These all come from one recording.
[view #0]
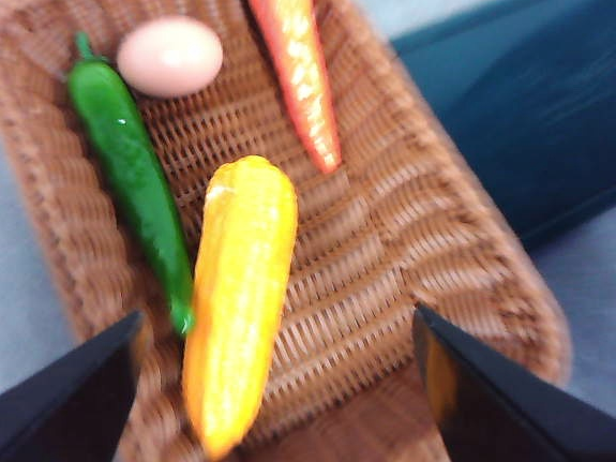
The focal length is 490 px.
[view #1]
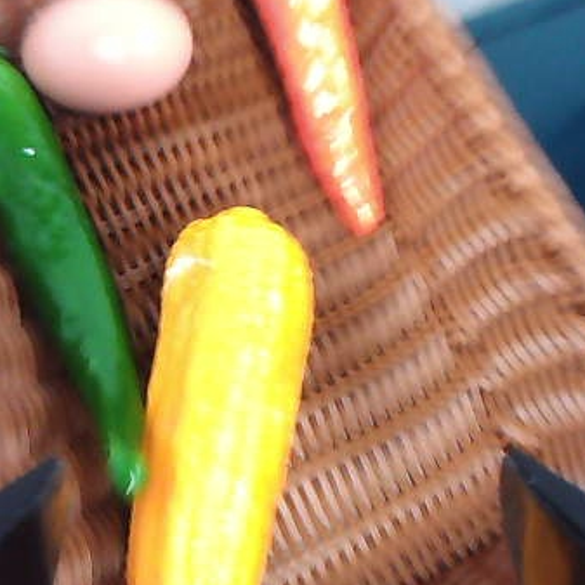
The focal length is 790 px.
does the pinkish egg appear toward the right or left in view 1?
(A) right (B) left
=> (B)
